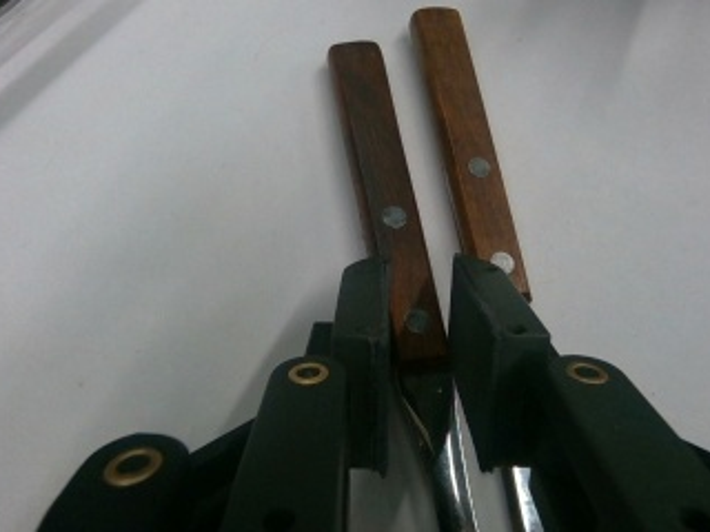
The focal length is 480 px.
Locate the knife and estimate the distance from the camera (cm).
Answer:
(469, 149), 12.6 cm

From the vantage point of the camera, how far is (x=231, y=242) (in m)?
0.12

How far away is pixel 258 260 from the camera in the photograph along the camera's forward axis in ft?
0.40

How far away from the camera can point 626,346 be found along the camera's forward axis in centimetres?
11.8

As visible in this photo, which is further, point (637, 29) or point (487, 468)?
point (637, 29)

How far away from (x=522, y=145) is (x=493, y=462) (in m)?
0.10

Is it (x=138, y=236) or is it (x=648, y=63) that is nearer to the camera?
(x=138, y=236)

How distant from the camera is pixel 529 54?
160 millimetres

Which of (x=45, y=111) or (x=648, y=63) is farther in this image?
(x=648, y=63)

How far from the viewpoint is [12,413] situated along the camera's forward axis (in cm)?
10.4

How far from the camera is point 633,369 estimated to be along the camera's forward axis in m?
0.12

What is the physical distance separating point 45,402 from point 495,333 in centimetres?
9.6

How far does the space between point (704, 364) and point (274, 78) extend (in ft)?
0.47

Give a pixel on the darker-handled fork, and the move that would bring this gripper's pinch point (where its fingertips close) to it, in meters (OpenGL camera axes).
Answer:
[391, 211], offset (-0.006, 0.019, 0.009)

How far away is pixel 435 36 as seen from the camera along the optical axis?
0.14m

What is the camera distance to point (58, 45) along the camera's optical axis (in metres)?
0.15

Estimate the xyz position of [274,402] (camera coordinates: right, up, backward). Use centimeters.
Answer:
(-1.1, -1.8, -6.4)

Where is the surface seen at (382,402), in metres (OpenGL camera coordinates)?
(0.004, -0.021, -0.074)
